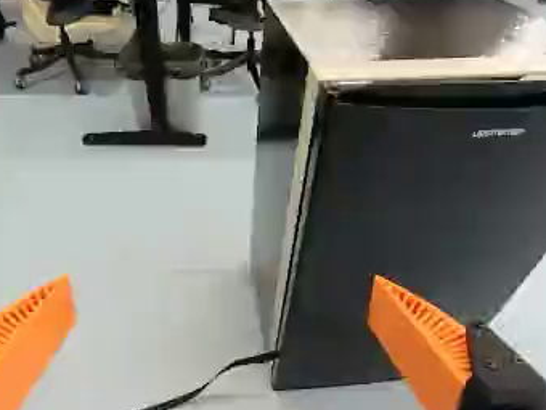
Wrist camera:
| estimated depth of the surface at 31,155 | 158 centimeters |
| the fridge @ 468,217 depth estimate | 64 centimeters |
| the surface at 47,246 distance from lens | 122 centimeters |
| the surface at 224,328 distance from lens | 107 centimeters |
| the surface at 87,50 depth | 229 centimeters |
